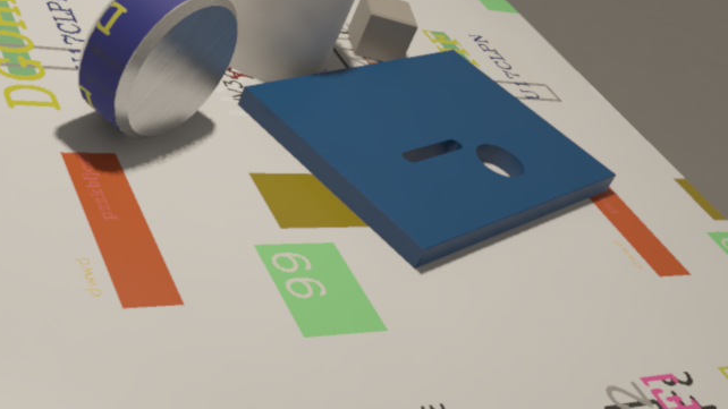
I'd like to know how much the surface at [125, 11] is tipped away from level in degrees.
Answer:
~48 deg.
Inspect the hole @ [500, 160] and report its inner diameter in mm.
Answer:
~32mm.
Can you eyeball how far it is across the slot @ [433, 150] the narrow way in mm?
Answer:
~10mm.
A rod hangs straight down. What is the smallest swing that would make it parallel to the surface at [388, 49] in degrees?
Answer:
~0 deg.
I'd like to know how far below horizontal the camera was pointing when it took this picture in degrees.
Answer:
~32 deg.
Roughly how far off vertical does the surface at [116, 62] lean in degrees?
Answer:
~12 deg.
